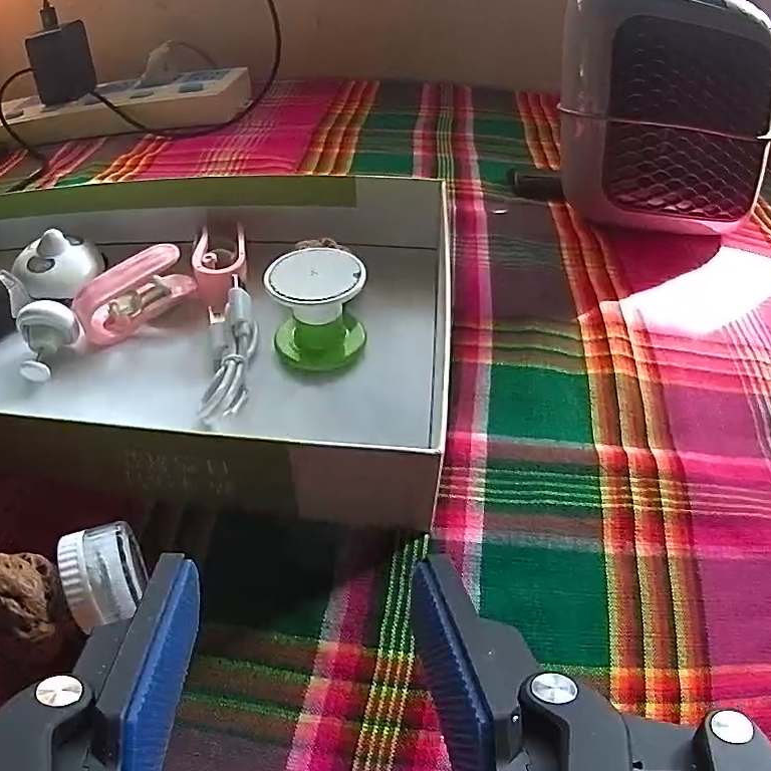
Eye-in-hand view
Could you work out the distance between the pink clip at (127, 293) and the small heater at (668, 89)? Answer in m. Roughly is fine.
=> 0.25 metres
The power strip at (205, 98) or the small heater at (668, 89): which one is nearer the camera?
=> the small heater
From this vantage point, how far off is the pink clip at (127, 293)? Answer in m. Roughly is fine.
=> 0.23 metres
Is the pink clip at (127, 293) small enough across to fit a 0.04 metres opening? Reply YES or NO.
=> YES
